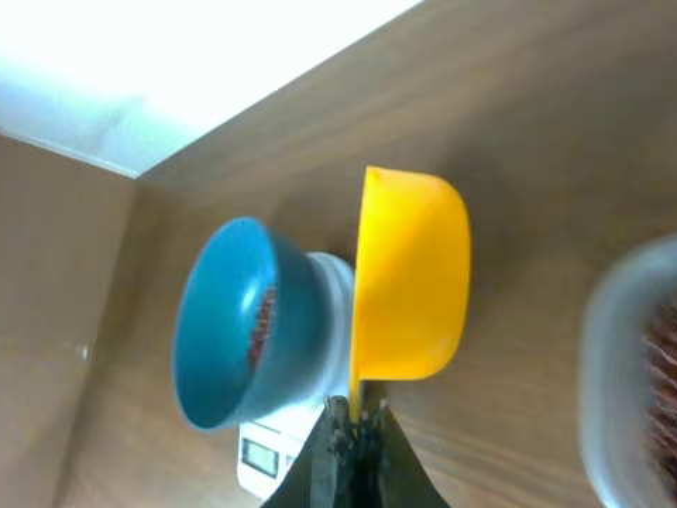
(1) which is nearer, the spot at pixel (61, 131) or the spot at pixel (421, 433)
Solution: the spot at pixel (421, 433)
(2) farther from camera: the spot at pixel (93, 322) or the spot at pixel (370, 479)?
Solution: the spot at pixel (93, 322)
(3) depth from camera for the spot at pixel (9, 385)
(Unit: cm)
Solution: 94.8 centimetres
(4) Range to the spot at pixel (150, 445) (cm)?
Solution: 67.1 centimetres
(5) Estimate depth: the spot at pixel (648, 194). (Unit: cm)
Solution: 24.1 centimetres
